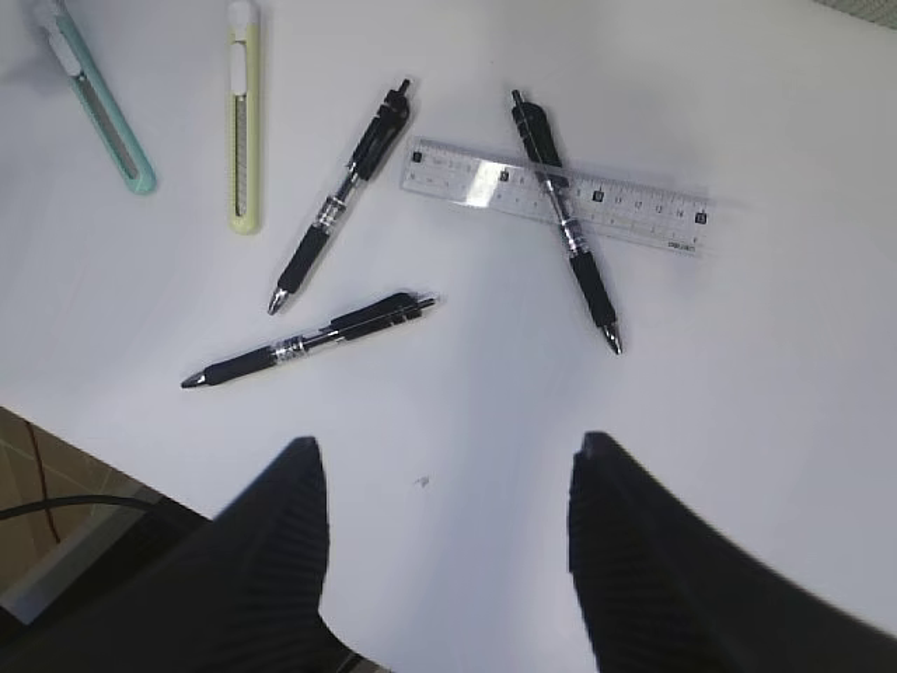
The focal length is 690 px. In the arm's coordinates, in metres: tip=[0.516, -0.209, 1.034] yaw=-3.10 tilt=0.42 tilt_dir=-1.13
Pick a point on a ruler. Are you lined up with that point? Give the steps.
Ruler: pixel (631, 211)
Where the gripper would land: (515, 337)
Offset right in the picture ≈ 0.058 m
Offset up in the picture ≈ 0.065 m
Picture right, in the arm's axes = (cos(yaw), sin(yaw)) = (cos(-3.10), sin(-3.10)) = (-0.999, -0.042)
Picture up, in the arm's axes = (-sin(yaw), cos(yaw)) = (0.042, -0.999)
Move = offset right * picture right + offset up * picture up = 0.058 * (-0.999, -0.042) + 0.065 * (0.042, -0.999) = (-0.055, -0.067) m
New position = tip + move = (0.516, -0.209) + (-0.055, -0.067) = (0.461, -0.276) m
Distance to move = sqrt((-0.055)^2 + (-0.067)^2) = 0.087 m
Lined up (within 0.02 m)? 0.087 >= 0.02, so no
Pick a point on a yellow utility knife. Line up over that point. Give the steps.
Yellow utility knife: pixel (244, 119)
Where the gripper would land: (515, 337)
Offset right in the picture ≈ -0.150 m
Offset up in the picture ≈ 0.120 m
Picture right, in the arm's axes = (cos(yaw), sin(yaw)) = (cos(-3.10), sin(-3.10)) = (-0.999, -0.042)
Picture up, in the arm's axes = (-sin(yaw), cos(yaw)) = (0.042, -0.999)
Move = offset right * picture right + offset up * picture up = -0.150 * (-0.999, -0.042) + 0.120 * (0.042, -0.999) = (0.155, -0.114) m
New position = tip + move = (0.516, -0.209) + (0.155, -0.114) = (0.671, -0.323) m
Distance to move = sqrt(0.155^2 + (-0.114)^2) = 0.192 m
Lined up already (within 0.02 m)? 0.192 >= 0.02, so no
